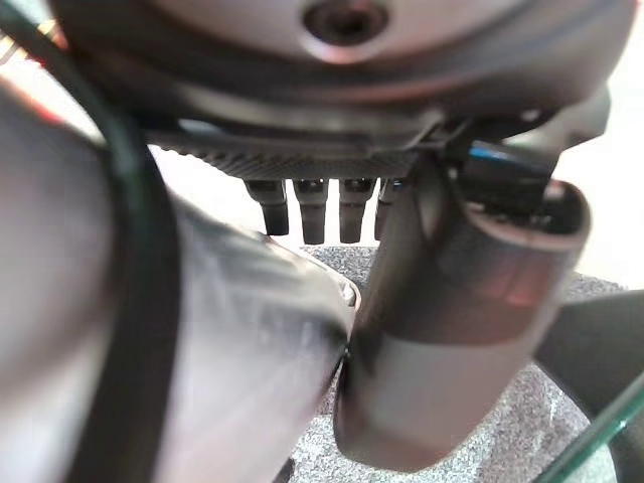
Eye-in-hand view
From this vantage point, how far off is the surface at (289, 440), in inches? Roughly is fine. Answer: 3 in
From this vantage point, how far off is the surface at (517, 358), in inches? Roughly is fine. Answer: 3 in
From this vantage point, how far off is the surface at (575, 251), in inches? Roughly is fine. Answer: 2 in
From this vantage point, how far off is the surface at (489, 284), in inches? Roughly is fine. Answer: 2 in
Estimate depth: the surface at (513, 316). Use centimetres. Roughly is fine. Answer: 6 cm
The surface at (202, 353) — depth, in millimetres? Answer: 60 mm
